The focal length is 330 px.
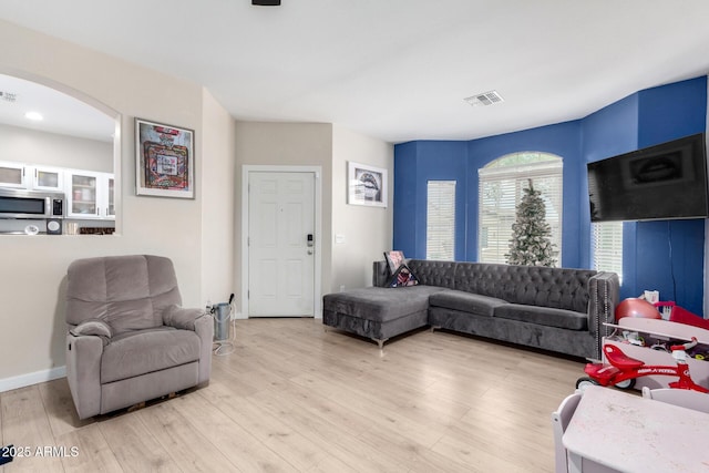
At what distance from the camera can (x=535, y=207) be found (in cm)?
458

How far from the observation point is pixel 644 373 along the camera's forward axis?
91.7 inches

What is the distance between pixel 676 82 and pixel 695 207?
1428 millimetres

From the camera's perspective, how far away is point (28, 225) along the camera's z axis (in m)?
4.76

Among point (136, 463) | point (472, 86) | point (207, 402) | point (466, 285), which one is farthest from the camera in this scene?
point (466, 285)

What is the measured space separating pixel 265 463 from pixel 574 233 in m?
4.61

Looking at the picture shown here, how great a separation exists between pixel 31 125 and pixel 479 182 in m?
6.78

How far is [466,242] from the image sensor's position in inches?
217

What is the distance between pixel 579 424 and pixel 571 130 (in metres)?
4.69

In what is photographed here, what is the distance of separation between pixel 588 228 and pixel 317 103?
383 cm

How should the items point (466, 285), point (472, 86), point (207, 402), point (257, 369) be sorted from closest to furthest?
point (207, 402) → point (257, 369) → point (472, 86) → point (466, 285)

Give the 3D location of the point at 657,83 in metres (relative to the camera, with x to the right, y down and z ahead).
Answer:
(3.09, -1.56, 3.40)

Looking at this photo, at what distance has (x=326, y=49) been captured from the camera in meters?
2.85

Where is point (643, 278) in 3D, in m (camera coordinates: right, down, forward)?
(3.05, 0.44, 3.52)

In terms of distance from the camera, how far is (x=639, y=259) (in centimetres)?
353

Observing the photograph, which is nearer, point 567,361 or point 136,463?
point 136,463

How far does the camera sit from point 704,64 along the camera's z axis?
303cm

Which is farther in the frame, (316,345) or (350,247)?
(350,247)

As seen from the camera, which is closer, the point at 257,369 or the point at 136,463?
the point at 136,463

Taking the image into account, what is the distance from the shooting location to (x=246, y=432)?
6.72ft

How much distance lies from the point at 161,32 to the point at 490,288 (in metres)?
4.35

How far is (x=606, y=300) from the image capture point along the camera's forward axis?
3045mm

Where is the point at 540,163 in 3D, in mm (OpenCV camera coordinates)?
(2721, -1072, 4887)
